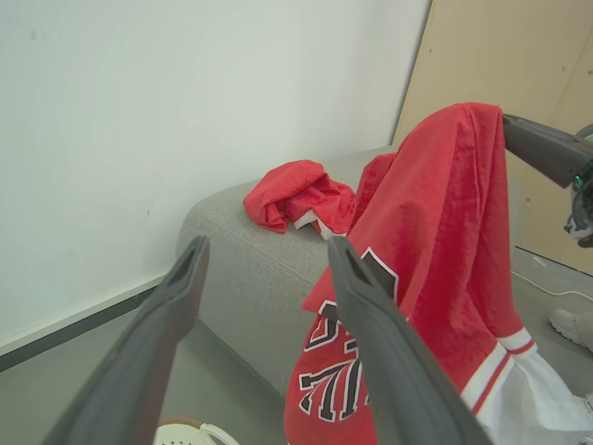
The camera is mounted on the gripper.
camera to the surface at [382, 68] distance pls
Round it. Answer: 127 centimetres
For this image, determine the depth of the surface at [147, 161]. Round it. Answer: 61 centimetres
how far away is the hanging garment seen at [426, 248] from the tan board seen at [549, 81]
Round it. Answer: 146 centimetres
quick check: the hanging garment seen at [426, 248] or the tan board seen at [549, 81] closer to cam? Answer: The hanging garment
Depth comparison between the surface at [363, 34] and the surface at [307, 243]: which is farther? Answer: The surface at [363, 34]
